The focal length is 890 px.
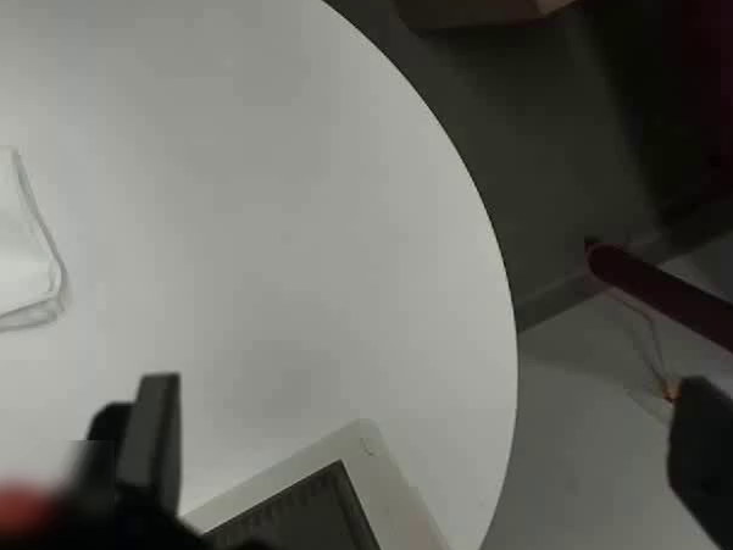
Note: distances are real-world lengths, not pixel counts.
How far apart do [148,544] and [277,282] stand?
0.671 metres

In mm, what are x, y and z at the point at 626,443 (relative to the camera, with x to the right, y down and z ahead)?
(308, 204, 1117)

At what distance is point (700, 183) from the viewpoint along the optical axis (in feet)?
5.210

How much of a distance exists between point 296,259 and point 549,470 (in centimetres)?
52.2

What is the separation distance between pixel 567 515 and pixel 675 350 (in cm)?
32.8

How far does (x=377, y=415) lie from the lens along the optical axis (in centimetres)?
82.5

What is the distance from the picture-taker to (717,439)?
0.150 meters

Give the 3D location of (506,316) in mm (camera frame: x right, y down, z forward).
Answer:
(124, 38, 826)

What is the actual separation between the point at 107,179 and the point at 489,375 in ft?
1.258

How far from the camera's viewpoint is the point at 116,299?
746 millimetres

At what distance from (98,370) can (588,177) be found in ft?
3.313

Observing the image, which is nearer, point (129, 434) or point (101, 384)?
point (129, 434)

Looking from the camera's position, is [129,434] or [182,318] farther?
[182,318]

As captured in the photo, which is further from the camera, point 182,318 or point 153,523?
point 182,318

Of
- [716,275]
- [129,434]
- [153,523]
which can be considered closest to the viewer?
[153,523]

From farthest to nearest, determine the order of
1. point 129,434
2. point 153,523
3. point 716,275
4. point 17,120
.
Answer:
1. point 716,275
2. point 17,120
3. point 129,434
4. point 153,523

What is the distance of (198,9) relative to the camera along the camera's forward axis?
0.700m

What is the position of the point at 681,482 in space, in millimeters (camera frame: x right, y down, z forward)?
(54, 36, 162)

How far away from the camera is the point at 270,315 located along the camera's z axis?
2.553ft

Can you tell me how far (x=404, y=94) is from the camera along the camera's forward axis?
753 mm

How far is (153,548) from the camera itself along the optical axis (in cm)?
10.2

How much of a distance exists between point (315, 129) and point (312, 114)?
13 mm

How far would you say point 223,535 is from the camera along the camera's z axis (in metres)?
0.780
